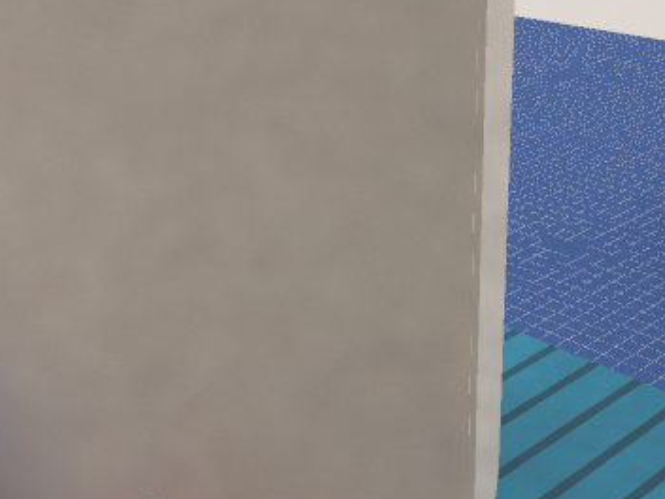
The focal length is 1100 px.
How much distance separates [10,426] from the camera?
83.8cm

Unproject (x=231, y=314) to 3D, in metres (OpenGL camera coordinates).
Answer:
(-0.069, -0.044, -0.756)

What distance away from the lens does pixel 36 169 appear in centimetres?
74.3

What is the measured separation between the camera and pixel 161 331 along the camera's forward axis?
77.4 centimetres

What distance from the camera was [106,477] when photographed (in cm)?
83.7

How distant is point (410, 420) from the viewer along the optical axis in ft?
2.49

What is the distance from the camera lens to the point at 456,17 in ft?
2.11

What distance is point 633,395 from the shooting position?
1256 mm

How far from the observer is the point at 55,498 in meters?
0.86

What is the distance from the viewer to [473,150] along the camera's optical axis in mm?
673
